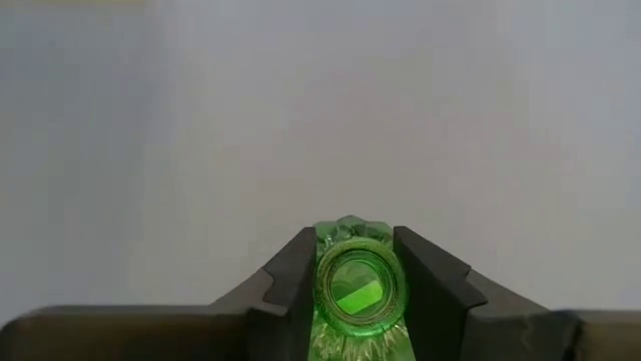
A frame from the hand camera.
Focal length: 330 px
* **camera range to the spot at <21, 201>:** 8 inches
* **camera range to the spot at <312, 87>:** 9 inches
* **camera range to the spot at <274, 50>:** 10 inches
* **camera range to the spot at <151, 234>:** 8 inches
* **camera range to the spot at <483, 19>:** 11 inches
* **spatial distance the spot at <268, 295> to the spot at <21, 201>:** 9 inches
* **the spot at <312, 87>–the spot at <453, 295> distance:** 8 inches
